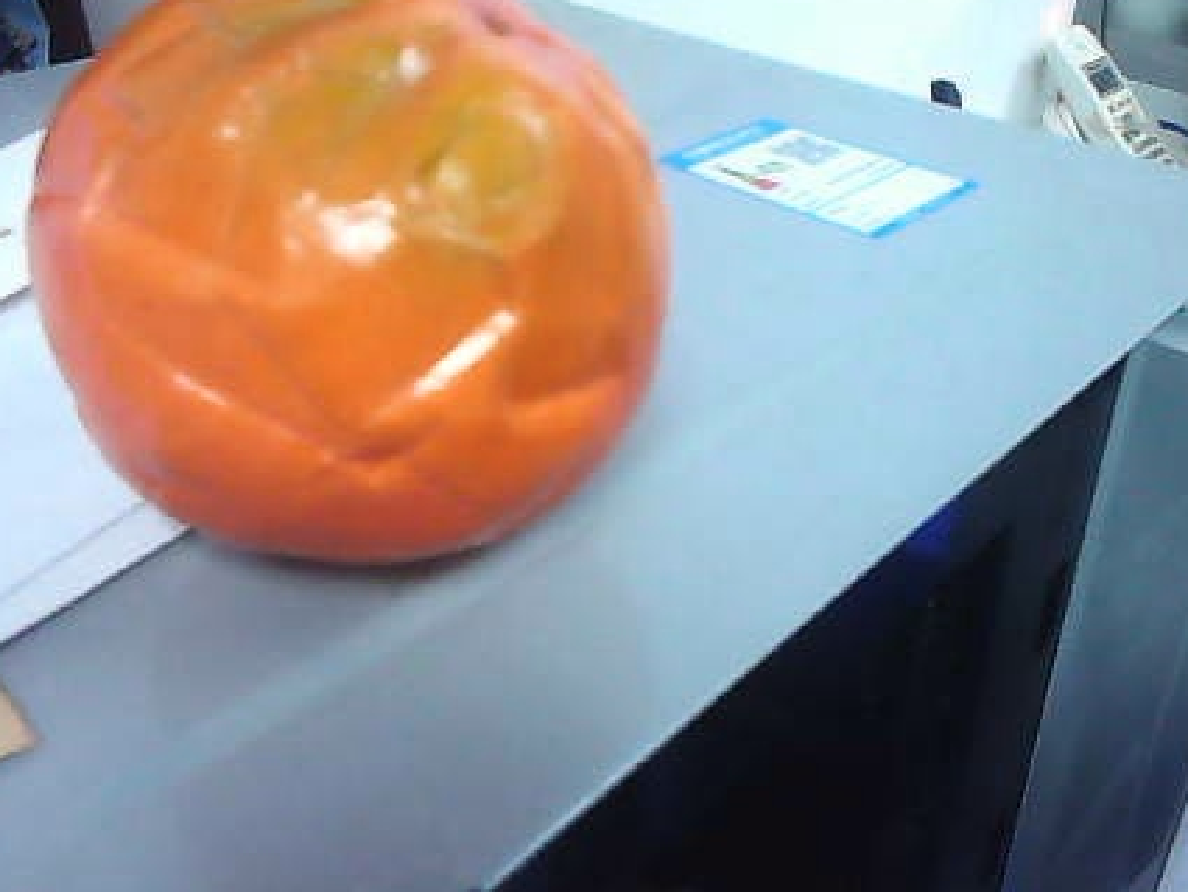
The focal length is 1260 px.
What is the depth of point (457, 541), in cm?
15.8
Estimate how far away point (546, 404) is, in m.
0.15
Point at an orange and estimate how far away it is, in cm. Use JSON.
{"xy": [350, 244], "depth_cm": 13.3}
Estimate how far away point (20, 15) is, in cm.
47.3
